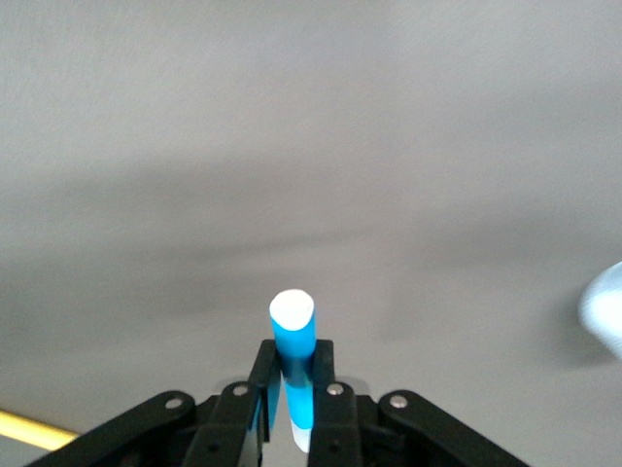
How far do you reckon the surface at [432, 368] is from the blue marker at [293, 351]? Roughly 0.250 m.
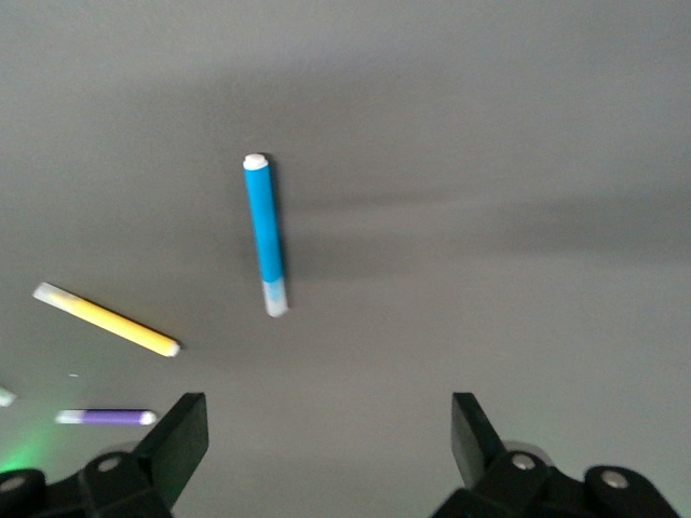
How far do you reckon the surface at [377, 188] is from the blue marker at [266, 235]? Roughly 0.083 m.
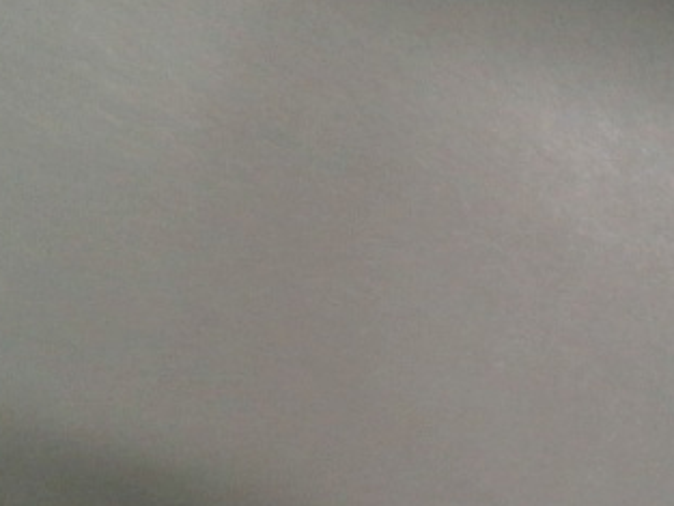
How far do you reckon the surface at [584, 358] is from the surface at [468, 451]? Roughly 0.071 m.
